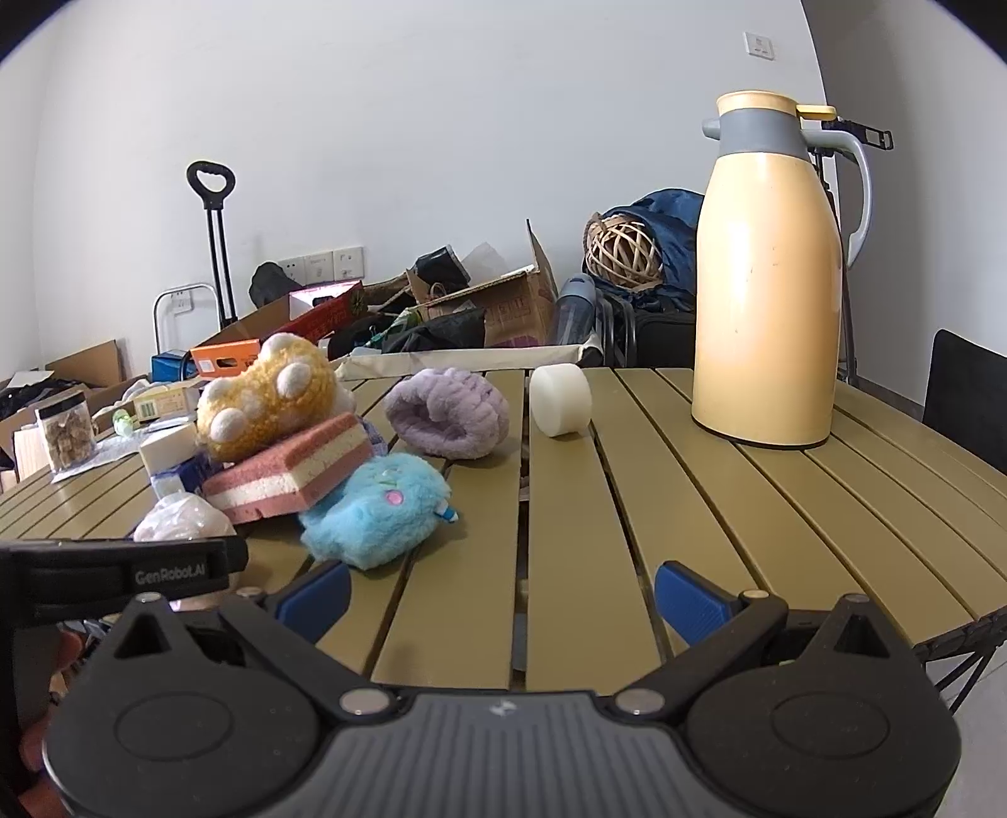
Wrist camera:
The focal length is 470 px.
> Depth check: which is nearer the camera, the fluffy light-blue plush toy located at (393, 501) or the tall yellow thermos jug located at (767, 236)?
fluffy light-blue plush toy
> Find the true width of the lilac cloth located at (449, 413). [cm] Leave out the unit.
7.0
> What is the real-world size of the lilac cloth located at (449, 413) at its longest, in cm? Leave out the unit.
10.0
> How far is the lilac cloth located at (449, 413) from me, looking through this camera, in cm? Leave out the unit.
34.9
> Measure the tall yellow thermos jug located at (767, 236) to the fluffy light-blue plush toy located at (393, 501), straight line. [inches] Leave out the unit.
13.2
